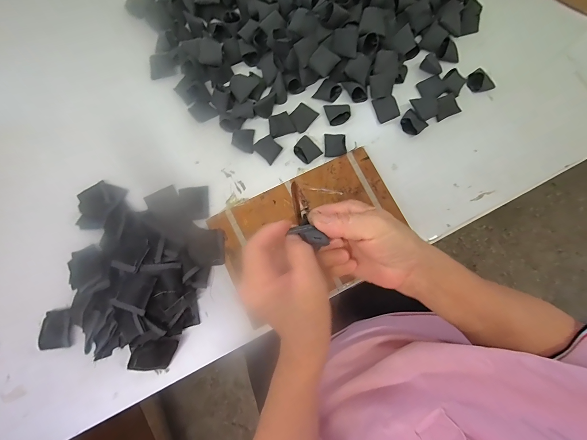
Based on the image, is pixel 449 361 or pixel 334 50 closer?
pixel 449 361

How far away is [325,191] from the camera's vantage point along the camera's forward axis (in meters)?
0.429

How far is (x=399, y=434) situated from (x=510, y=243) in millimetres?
1209

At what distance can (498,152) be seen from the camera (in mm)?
452

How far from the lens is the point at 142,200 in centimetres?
43.8

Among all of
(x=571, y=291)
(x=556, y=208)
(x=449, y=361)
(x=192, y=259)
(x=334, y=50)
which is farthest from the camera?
(x=556, y=208)

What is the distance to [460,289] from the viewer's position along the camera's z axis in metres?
0.252

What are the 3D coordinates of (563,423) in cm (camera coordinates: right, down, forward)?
(17.5, 13.2, 18.0)

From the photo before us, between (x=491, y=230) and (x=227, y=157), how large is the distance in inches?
46.11

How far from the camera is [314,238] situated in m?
0.235

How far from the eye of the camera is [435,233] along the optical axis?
0.427 meters

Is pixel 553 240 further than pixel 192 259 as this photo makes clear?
Yes

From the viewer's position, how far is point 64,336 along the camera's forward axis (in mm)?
402

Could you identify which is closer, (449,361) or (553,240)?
(449,361)

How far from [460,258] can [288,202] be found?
102.5 cm

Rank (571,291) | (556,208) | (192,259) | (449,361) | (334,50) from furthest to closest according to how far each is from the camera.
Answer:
(556,208), (571,291), (334,50), (192,259), (449,361)

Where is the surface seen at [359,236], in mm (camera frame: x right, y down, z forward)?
(55, 14, 232)

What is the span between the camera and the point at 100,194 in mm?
442

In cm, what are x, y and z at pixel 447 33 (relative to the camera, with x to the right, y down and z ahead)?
(25.6, -31.1, 46.1)

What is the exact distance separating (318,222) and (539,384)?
200 millimetres

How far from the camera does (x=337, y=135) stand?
1.457ft

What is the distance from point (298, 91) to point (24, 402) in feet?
2.038

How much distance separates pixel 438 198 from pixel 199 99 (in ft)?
1.388
